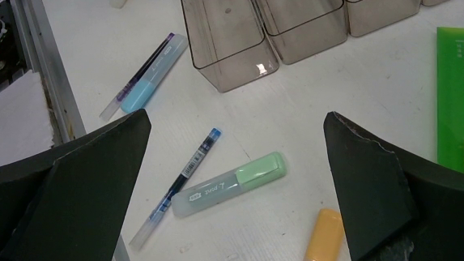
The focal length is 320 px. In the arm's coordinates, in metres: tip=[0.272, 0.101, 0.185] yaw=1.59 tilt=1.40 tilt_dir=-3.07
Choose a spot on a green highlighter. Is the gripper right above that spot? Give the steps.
Green highlighter: at (268, 168)
Spot straight below the gripper: (297, 188)
Gap right in the picture ≈ -0.024 m
Gap up in the picture ≈ 0.016 m
Picture right, in the arm's axes = (cos(yaw), sin(yaw)) = (cos(1.59), sin(1.59)) = (-0.019, 1.000)
Picture up, in the arm's axes = (-sin(yaw), cos(yaw)) = (-1.000, -0.019)
Move = gap right * picture right + gap up * picture up = -0.024 * (-0.019, 1.000) + 0.016 * (-1.000, -0.019) = (-0.016, -0.024) m
Goal = tip + move = (0.272, 0.101) + (-0.016, -0.024) = (0.256, 0.077) m
Distance to move = sqrt((-0.016)^2 + (-0.024)^2) = 0.029 m
Lined up (within 0.02 m)? 0.029 >= 0.02, so no
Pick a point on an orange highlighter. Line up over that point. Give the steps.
Orange highlighter: at (322, 253)
Spot straight below the gripper: (297, 188)
Gap right in the picture ≈ 0.019 m
Gap up in the picture ≈ -0.054 m
Picture right, in the arm's axes = (cos(yaw), sin(yaw)) = (cos(1.59), sin(1.59)) = (-0.019, 1.000)
Picture up, in the arm's axes = (-sin(yaw), cos(yaw)) = (-1.000, -0.019)
Move = gap right * picture right + gap up * picture up = 0.019 * (-0.019, 1.000) + (-0.054) * (-1.000, -0.019) = (0.054, 0.020) m
Goal = tip + move = (0.272, 0.101) + (0.054, 0.020) = (0.326, 0.121) m
Distance to move = sqrt(0.054^2 + 0.020^2) = 0.058 m
Already lined up (within 0.02 m)? 0.058 >= 0.02, so no
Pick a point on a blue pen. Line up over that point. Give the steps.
Blue pen: at (151, 223)
Spot straight below the gripper: (297, 188)
Gap right in the picture ≈ -0.152 m
Gap up in the picture ≈ -0.028 m
Picture right, in the arm's axes = (cos(yaw), sin(yaw)) = (cos(1.59), sin(1.59)) = (-0.019, 1.000)
Picture up, in the arm's axes = (-sin(yaw), cos(yaw)) = (-1.000, -0.019)
Move = gap right * picture right + gap up * picture up = -0.152 * (-0.019, 1.000) + (-0.028) * (-1.000, -0.019) = (0.031, -0.151) m
Goal = tip + move = (0.272, 0.101) + (0.031, -0.151) = (0.303, -0.050) m
Distance to move = sqrt(0.031^2 + (-0.151)^2) = 0.154 m
Already lined up (within 0.02 m)? 0.154 >= 0.02, so no
